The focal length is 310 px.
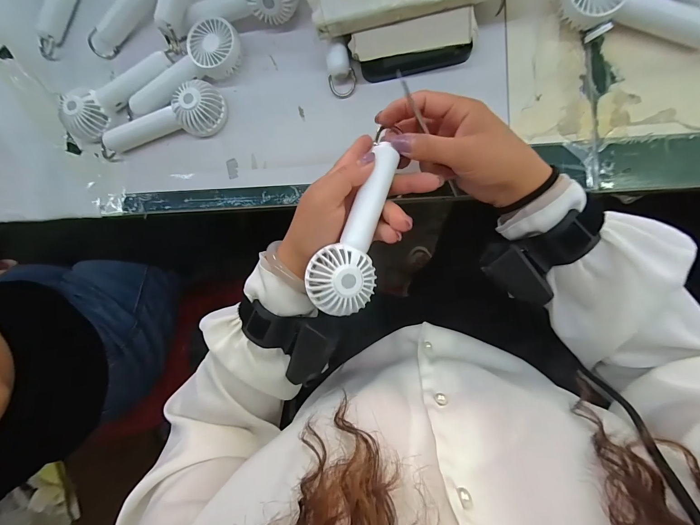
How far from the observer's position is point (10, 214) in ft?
1.317

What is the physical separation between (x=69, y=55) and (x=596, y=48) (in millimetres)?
627

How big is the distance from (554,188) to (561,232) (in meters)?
0.036

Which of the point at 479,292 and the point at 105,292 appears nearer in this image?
the point at 479,292

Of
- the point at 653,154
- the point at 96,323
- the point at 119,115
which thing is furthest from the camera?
the point at 96,323

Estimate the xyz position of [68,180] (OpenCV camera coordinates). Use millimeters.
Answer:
(-353, -102, 388)

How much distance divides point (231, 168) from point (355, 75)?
0.175 metres

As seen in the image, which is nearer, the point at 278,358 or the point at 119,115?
the point at 278,358

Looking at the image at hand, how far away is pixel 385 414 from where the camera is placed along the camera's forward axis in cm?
22.5

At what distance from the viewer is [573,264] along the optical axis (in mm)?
261

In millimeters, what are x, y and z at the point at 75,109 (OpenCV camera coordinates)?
(-317, -176, 357)

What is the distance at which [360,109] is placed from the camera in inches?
13.55

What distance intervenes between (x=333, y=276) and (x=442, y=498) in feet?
0.498

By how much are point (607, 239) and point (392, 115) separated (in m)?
0.199

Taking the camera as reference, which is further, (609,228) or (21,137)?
(21,137)

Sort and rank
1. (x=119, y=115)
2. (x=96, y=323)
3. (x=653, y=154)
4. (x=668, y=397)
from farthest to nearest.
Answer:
(x=96, y=323) > (x=119, y=115) > (x=653, y=154) > (x=668, y=397)

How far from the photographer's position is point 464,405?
0.237 metres

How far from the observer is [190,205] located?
36.8 centimetres

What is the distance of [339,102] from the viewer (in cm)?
35.0

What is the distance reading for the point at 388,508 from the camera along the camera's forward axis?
0.540 feet

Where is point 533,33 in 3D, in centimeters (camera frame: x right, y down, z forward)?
(19.0, -23.7, 32.0)

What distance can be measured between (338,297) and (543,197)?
0.185 meters

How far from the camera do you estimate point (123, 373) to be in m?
0.528
